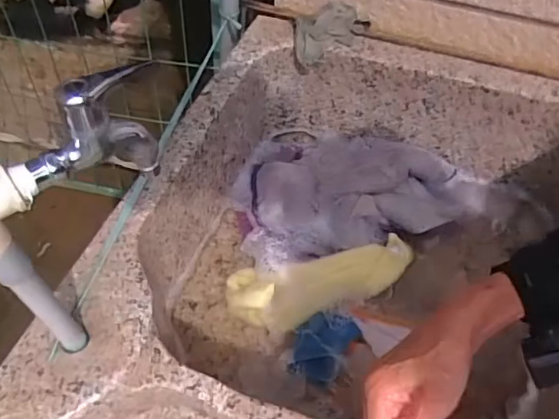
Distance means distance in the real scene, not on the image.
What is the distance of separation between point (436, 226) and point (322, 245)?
16.6 cm

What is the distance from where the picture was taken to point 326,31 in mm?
764

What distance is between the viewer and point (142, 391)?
1.625 feet

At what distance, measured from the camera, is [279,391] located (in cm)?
62.9

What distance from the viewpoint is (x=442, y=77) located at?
2.389ft

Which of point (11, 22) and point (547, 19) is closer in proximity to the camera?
point (547, 19)

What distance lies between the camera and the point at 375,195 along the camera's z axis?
78.0 cm

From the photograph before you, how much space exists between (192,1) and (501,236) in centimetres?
70.6

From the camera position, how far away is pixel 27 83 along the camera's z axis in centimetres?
191.9

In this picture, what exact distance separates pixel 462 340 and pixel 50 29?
2072mm

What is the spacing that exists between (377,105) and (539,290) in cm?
47.7

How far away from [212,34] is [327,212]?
1.743ft

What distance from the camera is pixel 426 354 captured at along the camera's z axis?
375 millimetres

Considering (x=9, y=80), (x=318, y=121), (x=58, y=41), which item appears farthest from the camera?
(x=58, y=41)

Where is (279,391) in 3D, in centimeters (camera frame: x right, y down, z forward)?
(0.1, 20.9, 63.0)

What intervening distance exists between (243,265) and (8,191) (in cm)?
46.4

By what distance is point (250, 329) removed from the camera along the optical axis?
708mm

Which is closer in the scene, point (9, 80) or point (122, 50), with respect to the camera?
point (9, 80)

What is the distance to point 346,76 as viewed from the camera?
78.1cm

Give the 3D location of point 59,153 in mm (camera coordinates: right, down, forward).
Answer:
(-139, -36, 349)

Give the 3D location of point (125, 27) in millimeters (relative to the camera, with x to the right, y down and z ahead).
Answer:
(-604, -717, 2168)

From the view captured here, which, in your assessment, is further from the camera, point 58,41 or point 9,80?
point 58,41

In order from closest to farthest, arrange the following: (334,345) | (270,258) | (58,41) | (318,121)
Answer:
(334,345) < (270,258) < (318,121) < (58,41)
